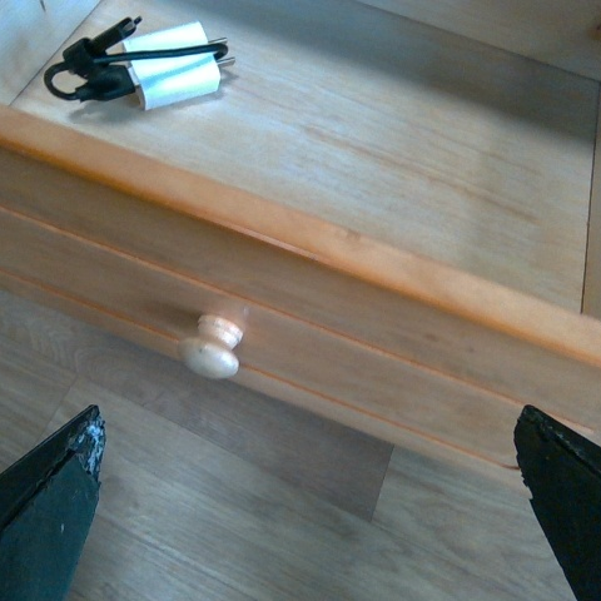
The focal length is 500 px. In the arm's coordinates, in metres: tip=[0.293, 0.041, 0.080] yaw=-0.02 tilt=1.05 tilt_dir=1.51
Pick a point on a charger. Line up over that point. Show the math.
Charger: at (172, 73)
Where the gripper would land: (229, 550)
Error right in the image ≈ -0.051 m
Error up in the image ≈ 0.214 m
Image right, in the arm's axes = (cos(yaw), sin(yaw)) = (cos(-0.02), sin(-0.02)) = (1.000, -0.020)
Image up, in the arm's axes = (-sin(yaw), cos(yaw)) = (0.020, 1.000)
Move = error right × image right + error up × image up = -0.051 × (1.000, -0.020) + 0.214 × (0.020, 1.000) = (-0.047, 0.215) m
New position = tip + move = (0.293, 0.041) + (-0.047, 0.215) = (0.246, 0.256) m
Distance to move = √((-0.047)² + 0.215²) = 0.220 m
Lined up before the move (within 0.02 m)? 0.220 ≥ 0.02, so no
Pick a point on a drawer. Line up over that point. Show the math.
Drawer: at (359, 318)
Where the gripper would land: (229, 550)
Error right in the image ≈ 0.025 m
Error up in the image ≈ 0.042 m
Image right, in the arm's axes = (cos(yaw), sin(yaw)) = (cos(-0.02), sin(-0.02)) = (1.000, -0.020)
Image up, in the arm's axes = (-sin(yaw), cos(yaw)) = (0.020, 1.000)
Move = error right × image right + error up × image up = 0.025 × (1.000, -0.020) + 0.042 × (0.020, 1.000) = (0.026, 0.042) m
New position = tip + move = (0.293, 0.041) + (0.026, 0.042) = (0.319, 0.083) m
Distance to move = √(0.026² + 0.042²) = 0.049 m
Lined up before the move (within 0.02 m)? 0.049 ≥ 0.02, so no
